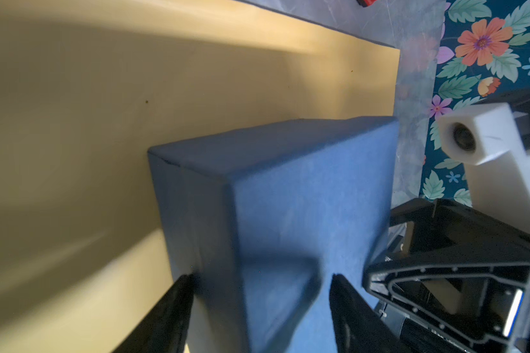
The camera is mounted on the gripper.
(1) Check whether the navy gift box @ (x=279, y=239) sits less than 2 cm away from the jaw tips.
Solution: No.
